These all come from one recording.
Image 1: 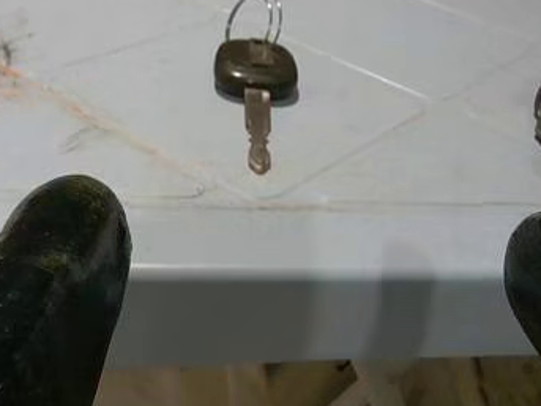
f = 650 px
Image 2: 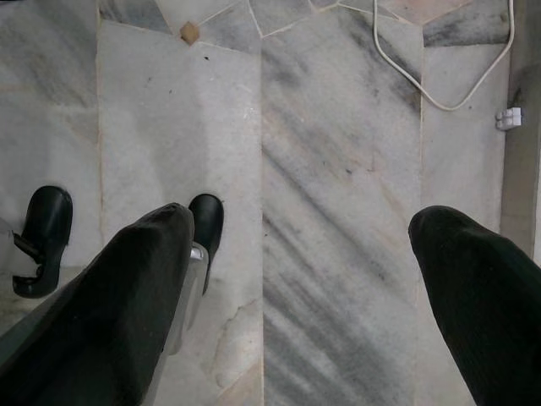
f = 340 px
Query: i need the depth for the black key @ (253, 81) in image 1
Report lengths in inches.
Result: About 10.3in.
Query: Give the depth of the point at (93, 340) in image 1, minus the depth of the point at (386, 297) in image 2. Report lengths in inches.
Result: -23.8in.
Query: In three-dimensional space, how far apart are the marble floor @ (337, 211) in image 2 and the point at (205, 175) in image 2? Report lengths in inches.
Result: About 10.3in.
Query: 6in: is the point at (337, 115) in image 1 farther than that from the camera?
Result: Yes.
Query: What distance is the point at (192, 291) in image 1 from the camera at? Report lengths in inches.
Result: About 7.4in.
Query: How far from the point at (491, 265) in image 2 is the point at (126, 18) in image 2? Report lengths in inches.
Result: About 27.5in.
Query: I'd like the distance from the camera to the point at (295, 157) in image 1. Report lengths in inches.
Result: About 9.6in.
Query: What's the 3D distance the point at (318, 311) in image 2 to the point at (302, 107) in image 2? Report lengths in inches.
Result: About 15.5in.
